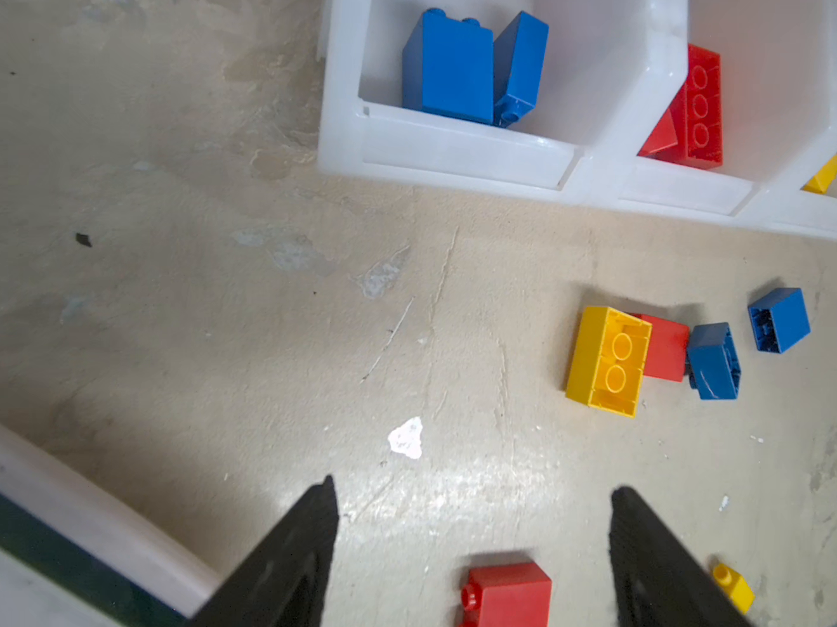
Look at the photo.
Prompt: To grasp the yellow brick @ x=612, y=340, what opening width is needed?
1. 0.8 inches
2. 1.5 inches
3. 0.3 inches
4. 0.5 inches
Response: 2

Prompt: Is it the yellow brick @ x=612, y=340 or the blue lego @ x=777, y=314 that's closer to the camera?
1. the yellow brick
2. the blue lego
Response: 1

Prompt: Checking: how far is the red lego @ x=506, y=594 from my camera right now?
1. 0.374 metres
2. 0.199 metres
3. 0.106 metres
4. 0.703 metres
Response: 2

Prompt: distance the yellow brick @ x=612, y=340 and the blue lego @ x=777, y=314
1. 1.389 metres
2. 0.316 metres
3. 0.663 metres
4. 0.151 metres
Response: 4

